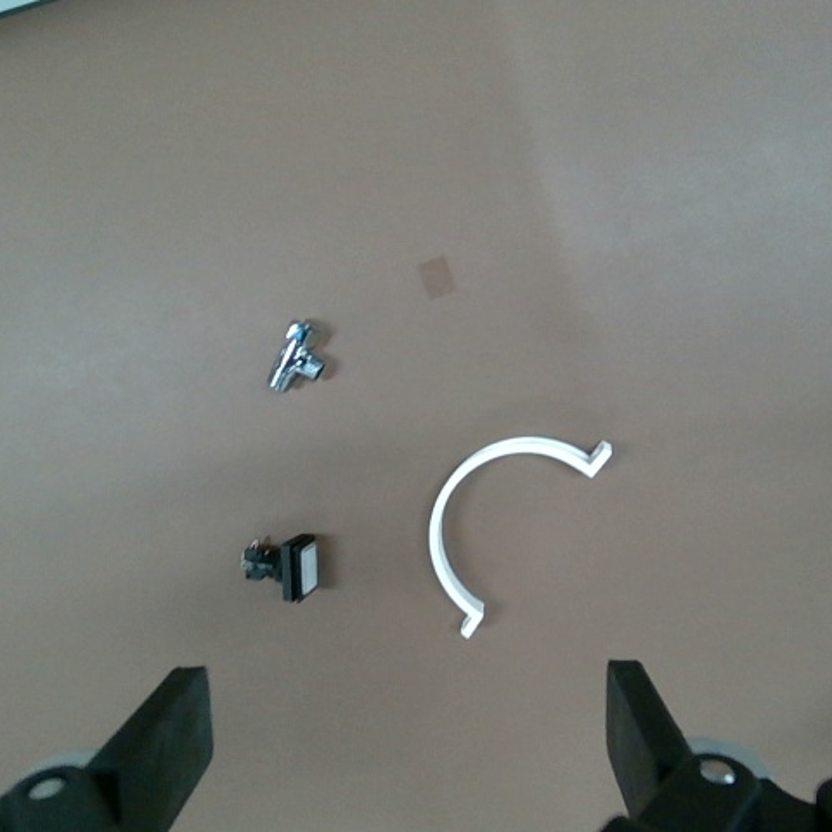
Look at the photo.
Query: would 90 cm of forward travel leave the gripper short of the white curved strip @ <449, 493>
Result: no
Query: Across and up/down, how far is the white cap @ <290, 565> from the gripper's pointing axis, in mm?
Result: It's 125 mm to the left and 88 mm down.
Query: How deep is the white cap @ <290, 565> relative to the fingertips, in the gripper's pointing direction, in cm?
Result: Close to 38.1 cm.
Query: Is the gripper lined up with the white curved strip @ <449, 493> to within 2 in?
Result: yes
